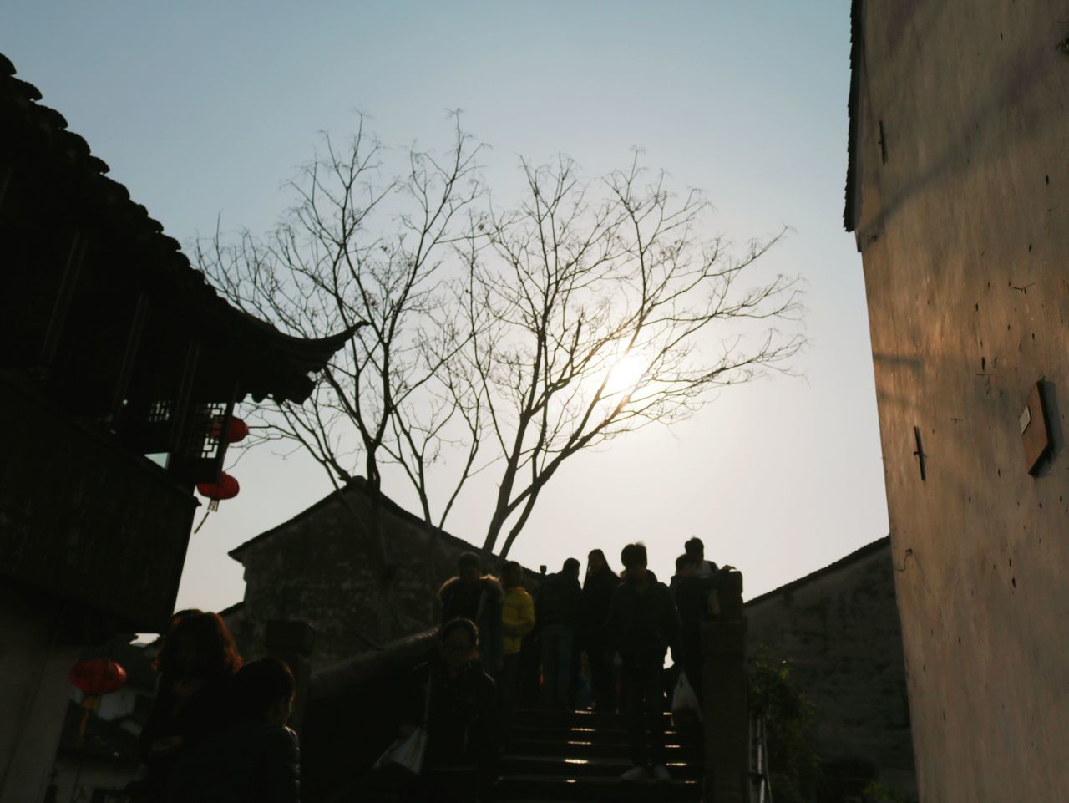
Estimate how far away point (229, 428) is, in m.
10.453
